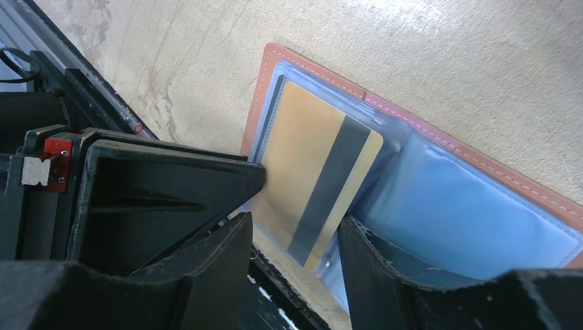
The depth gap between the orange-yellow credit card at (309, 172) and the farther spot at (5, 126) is 108 mm.
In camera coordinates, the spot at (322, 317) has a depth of 179 mm.
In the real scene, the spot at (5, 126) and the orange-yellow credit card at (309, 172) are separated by 287 mm, point to point.
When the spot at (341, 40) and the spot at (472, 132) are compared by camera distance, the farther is the spot at (341, 40).
